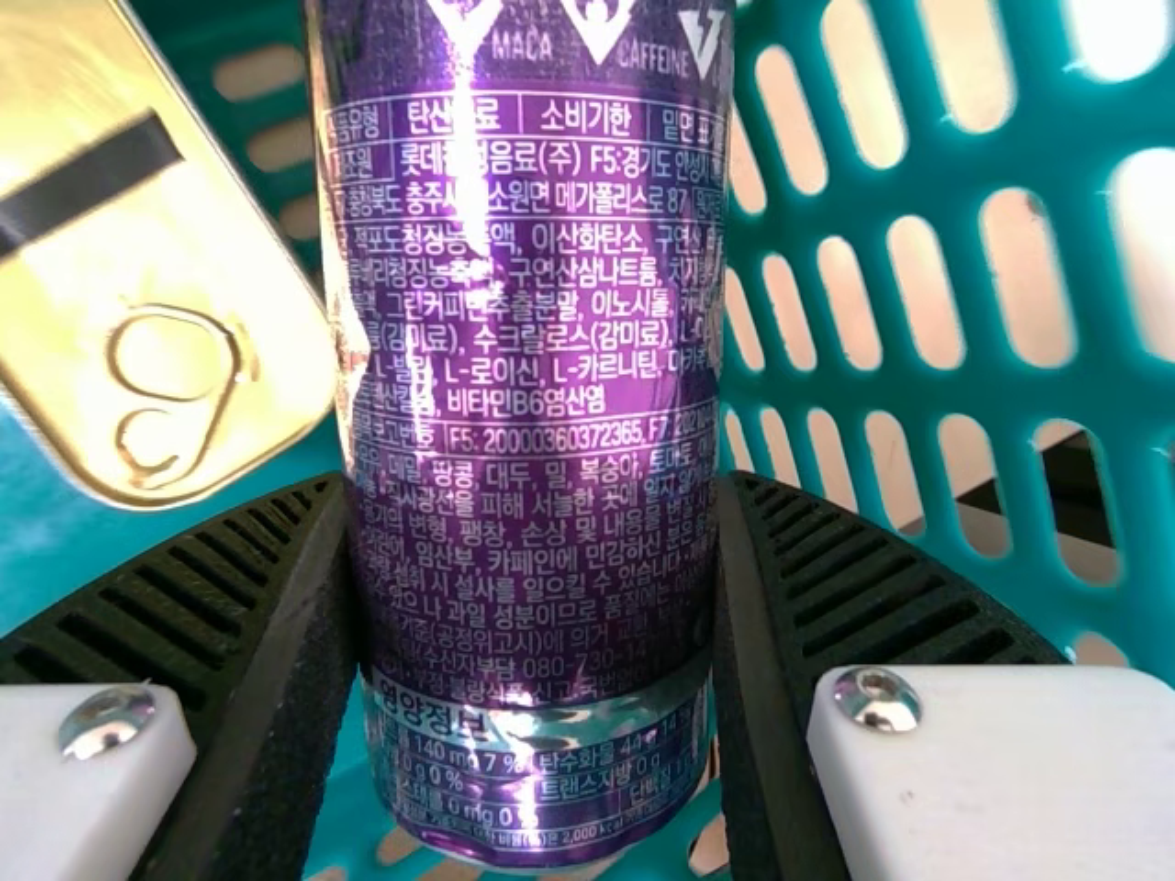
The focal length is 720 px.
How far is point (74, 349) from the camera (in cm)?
12.9
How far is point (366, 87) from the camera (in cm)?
8.3
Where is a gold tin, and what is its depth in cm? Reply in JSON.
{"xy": [169, 353], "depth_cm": 13.3}
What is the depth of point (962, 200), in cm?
10.2
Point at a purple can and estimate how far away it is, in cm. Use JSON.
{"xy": [524, 151], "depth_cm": 8.1}
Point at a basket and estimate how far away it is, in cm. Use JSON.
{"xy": [951, 276], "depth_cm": 10.9}
